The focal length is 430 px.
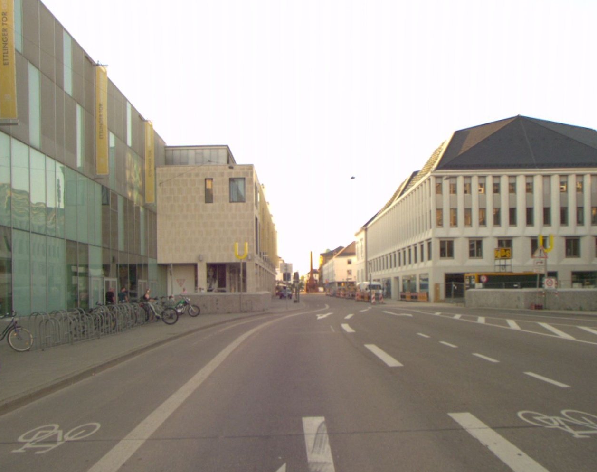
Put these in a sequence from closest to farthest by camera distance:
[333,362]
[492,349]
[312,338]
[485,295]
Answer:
1. [333,362]
2. [492,349]
3. [312,338]
4. [485,295]

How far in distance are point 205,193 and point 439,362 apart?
3837cm

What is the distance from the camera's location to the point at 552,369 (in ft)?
24.8

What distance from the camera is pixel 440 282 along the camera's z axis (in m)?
43.5

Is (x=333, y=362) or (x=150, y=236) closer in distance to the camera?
(x=333, y=362)

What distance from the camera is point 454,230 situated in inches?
1744

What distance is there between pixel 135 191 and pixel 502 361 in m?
35.2

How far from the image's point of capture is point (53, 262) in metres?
24.4

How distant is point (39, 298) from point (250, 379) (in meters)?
20.2

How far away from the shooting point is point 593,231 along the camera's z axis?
4432 centimetres

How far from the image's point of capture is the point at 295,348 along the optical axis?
10965 mm

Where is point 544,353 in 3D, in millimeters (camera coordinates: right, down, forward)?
(5203, 2516, 9079)

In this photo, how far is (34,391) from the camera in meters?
6.55

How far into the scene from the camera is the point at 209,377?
7.69 meters

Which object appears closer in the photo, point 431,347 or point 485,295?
point 431,347

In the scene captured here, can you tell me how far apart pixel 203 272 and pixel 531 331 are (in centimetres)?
3431

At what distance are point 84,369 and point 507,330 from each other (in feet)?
39.7

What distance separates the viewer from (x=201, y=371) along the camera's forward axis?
27.3 feet

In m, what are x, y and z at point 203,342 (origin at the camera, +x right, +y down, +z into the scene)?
(-2.94, 3.28, 12.87)

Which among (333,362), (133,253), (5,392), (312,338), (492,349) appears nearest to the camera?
(5,392)

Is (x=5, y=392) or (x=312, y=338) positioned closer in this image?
(x=5, y=392)

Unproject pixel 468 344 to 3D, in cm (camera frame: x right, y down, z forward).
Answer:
(428, 276, 1082)

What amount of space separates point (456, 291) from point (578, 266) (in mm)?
14698
